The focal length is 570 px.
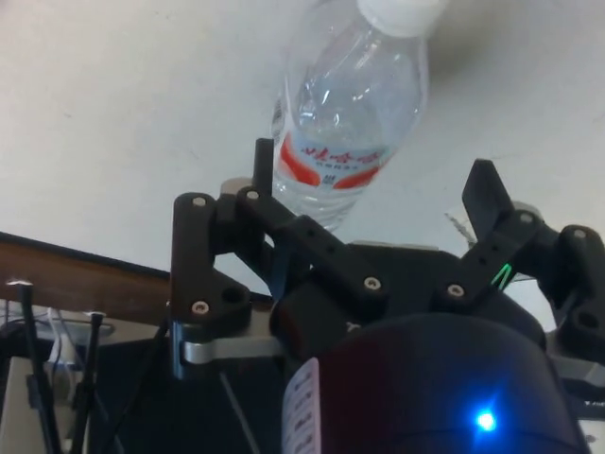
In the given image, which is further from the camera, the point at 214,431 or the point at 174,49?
the point at 214,431

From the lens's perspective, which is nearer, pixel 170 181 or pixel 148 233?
pixel 170 181

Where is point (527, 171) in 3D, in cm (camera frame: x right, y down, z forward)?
(15.7, -4.6, 40.7)

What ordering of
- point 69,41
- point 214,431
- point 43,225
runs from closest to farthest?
point 69,41 < point 43,225 < point 214,431

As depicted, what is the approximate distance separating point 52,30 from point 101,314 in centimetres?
101.4

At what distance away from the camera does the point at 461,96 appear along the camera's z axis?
323mm

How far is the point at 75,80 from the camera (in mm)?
325

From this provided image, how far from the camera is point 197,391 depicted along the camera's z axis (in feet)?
5.201

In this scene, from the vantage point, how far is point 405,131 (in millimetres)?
260

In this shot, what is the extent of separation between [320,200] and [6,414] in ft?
3.986

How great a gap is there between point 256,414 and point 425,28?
134.6cm

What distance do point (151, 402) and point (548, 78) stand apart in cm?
161.1

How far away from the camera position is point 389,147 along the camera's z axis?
26.2cm

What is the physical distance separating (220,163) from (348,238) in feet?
0.610

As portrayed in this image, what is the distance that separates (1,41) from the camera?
0.964 feet

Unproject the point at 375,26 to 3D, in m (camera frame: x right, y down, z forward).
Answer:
(0.026, -0.077, 0.211)

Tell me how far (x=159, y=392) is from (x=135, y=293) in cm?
76.3

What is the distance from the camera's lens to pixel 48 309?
124.9 cm

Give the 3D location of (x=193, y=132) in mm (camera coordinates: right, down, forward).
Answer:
(-73, -68, 376)

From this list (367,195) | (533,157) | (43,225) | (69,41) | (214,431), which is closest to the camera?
(69,41)

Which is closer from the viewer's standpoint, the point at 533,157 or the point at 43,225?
the point at 533,157

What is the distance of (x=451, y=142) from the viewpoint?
373 mm

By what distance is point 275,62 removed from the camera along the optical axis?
0.301 metres
